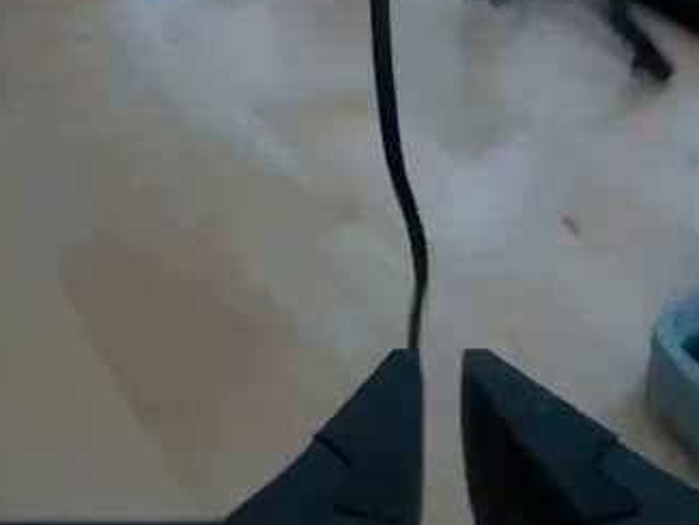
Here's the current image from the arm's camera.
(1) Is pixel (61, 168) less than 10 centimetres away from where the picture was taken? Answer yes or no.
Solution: no
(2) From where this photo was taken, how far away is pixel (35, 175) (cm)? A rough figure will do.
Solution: Pixel (35, 175) sits about 22 centimetres away.
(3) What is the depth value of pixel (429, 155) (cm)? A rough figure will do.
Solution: Its depth is about 24 centimetres.
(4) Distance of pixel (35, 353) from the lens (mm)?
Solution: About 169 millimetres.
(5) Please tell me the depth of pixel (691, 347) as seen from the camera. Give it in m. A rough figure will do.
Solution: About 0.16 metres.
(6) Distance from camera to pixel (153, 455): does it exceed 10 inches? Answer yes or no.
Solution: no
